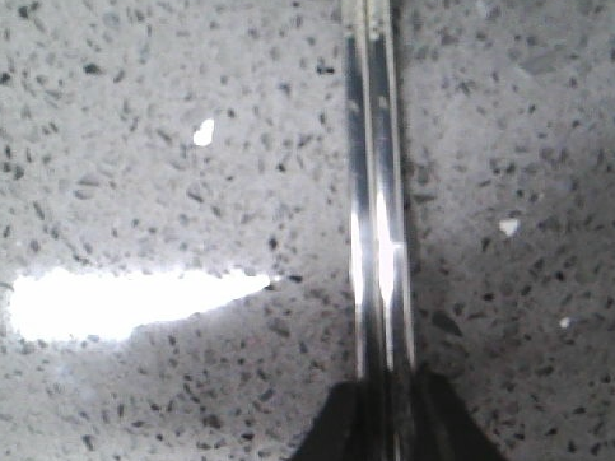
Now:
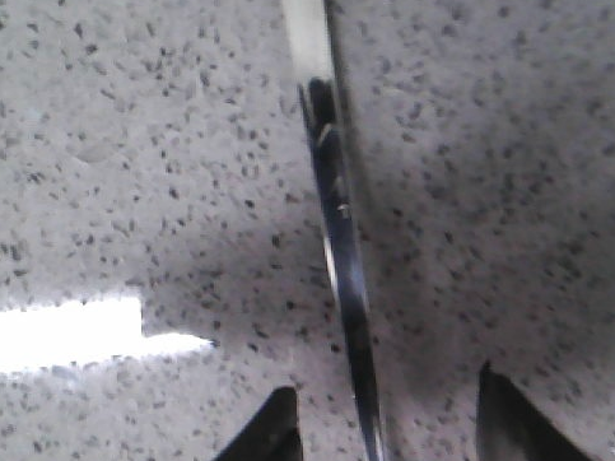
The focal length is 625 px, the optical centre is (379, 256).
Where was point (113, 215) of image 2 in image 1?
[544, 141]
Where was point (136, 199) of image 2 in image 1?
[575, 124]
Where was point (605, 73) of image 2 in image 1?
out of view
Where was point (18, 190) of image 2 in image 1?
[444, 99]
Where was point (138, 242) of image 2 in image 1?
[564, 177]
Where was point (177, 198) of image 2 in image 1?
out of view
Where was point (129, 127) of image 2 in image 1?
[587, 36]
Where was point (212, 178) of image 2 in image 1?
out of view
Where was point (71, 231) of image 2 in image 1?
[493, 155]
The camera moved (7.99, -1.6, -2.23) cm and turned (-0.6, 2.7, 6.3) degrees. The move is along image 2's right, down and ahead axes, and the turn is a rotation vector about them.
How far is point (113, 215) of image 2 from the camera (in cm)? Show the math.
Same point in image 1: (544, 141)
Lens distortion: small
Corrected for the turn = (544, 141) rotated by (0.6, -2.7, -6.3) degrees = (499, 120)
Disparity in x = 499 - 113 = 386 px
Pixels from centre = 499 - 379 = 120 px
Depth = (focal length * move right - pixels from centre * move ahead) / disparity = (625 * 7.99 - 120 * (-2.23)) / 386 = (4993.75 - (-267.6)) / 386 = 5261.35 / 386 = 13.6 cm
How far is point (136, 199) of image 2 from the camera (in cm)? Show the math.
Same point in image 1: (575, 124)
Lens distortion: small
Corrected for the turn = (575, 124) rotated by (0.6, -2.7, -6.3) degrees = (528, 100)
Disparity in x = 528 - 136 = 392 px
Pixels from centre = 528 - 379 = 149 px
Depth = (focal length * move right - pixels from centre * move ahead) / disparity = (625 * 7.99 - 149 * (-2.23)) / 392 = (4993.75 - (-332.27)) / 392 = 5326.02 / 392 = 13.6 cm
